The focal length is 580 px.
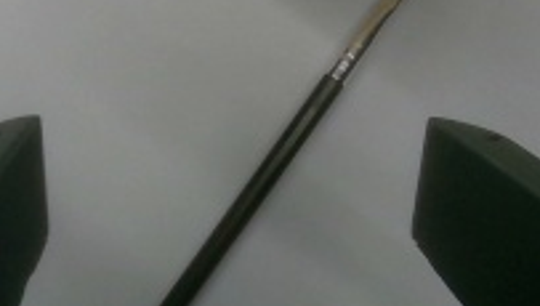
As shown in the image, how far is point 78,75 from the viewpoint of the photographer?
153mm

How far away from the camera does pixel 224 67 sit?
158 mm

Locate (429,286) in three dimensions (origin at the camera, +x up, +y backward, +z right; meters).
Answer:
(-0.034, -0.160, 0.040)

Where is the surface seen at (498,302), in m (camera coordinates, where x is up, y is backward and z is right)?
(-0.020, -0.087, 0.031)

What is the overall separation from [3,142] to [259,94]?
0.086 metres

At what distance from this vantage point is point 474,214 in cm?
9.1

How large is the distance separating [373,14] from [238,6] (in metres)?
0.037

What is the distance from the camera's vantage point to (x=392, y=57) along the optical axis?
0.163m

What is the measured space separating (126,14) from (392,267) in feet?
0.322

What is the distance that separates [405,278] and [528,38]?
0.073 m

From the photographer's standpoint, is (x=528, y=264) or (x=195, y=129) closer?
(x=528, y=264)

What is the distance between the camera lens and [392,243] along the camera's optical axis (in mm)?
159

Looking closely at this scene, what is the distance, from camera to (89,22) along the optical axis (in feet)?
0.507

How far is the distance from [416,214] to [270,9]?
0.076 m

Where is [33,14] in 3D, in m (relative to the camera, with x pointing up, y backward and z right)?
(0.039, -0.153, -0.066)

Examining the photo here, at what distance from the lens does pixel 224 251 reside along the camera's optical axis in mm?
153

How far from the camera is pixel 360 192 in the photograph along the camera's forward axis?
0.159 meters

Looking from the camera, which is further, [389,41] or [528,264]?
[389,41]

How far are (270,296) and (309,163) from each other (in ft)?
0.119

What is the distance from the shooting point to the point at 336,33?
6.38 inches

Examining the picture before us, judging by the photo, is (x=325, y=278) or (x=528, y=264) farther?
(x=325, y=278)
